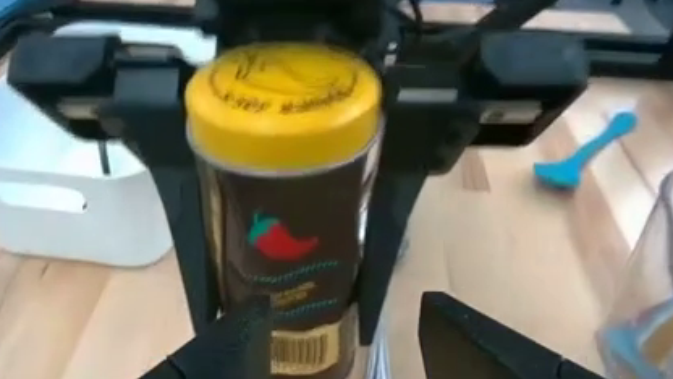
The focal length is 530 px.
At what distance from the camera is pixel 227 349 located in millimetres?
75

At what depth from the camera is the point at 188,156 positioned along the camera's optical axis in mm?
165

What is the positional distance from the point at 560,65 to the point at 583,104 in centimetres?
41.7

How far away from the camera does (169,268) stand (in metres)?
0.337

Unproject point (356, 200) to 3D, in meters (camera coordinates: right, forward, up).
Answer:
(0.005, 0.135, -0.003)

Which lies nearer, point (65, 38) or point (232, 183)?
point (232, 183)

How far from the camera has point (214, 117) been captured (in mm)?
118

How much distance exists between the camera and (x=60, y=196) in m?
0.304

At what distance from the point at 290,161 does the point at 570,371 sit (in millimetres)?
70

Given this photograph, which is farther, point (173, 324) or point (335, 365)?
point (173, 324)

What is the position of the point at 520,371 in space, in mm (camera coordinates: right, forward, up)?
(25, 71, -25)

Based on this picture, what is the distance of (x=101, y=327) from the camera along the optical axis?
297mm

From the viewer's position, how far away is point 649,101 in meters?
0.552

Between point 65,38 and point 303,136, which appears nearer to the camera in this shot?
point 303,136

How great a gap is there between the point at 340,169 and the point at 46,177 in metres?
0.225

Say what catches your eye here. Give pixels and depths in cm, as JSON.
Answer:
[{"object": "spice jar", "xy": [283, 255], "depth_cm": 13.4}]

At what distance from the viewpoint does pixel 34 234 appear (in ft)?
1.043

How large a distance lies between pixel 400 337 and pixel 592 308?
0.128 meters
